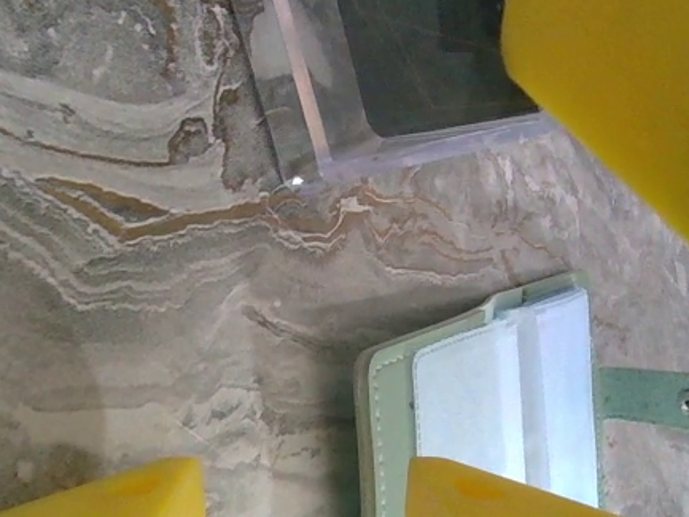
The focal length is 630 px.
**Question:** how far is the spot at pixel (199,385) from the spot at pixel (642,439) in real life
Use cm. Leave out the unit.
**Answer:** 28.7

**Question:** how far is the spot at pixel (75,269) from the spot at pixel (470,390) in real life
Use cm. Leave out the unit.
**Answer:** 9.9

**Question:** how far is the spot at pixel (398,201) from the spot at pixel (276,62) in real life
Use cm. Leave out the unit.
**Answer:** 4.9

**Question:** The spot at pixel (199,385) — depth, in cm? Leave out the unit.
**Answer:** 10.5

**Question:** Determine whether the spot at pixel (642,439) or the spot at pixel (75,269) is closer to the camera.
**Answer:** spot at pixel (75,269)

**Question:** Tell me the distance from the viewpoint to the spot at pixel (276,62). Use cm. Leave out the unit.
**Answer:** 12.2

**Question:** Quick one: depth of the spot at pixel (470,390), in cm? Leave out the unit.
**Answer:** 15.2

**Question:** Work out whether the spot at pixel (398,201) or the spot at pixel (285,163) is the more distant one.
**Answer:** spot at pixel (398,201)

